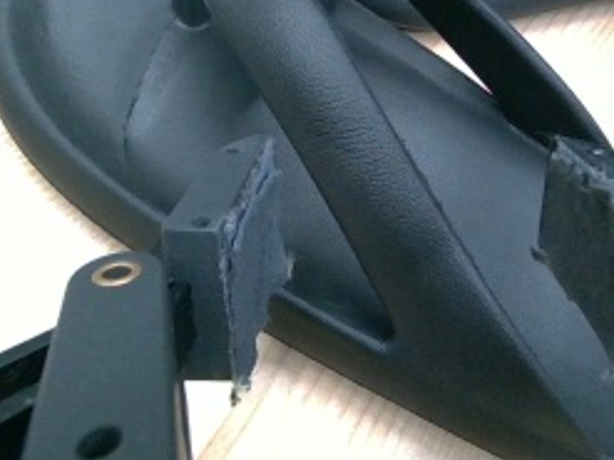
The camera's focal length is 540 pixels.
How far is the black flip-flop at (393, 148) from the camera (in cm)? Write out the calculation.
Physical size: about 12.5 cm
Endpoints: (276, 336), (484, 3)
Apparent size = sqrt((484 - 276)^2 + (336 - 3)^2) = 393 px
Distance from the camera = focal length * physical size / apparent size = 540 * 12.5 / 393 = 17.2 cm
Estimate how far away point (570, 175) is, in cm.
10.2
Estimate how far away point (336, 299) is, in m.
0.142
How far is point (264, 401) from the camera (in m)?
0.148
